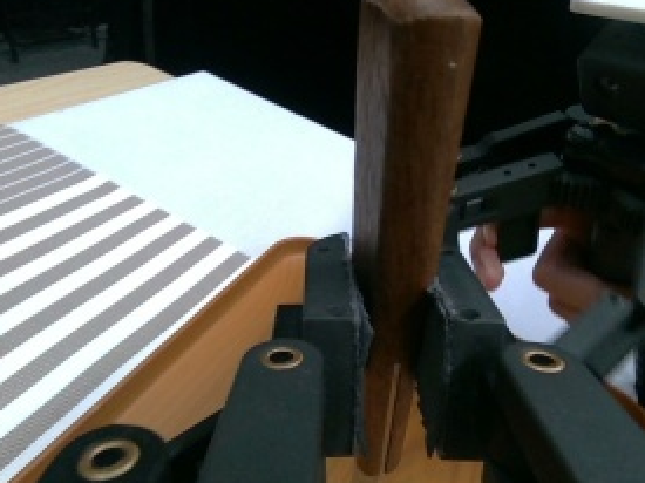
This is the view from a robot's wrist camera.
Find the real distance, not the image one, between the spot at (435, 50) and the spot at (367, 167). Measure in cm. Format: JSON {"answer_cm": 2}
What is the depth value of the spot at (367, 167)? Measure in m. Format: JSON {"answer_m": 0.08}
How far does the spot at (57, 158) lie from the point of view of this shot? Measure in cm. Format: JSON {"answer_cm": 38}
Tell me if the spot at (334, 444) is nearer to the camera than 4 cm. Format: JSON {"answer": false}
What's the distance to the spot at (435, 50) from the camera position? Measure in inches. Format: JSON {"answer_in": 3}
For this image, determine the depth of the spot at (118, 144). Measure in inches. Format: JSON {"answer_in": 16}
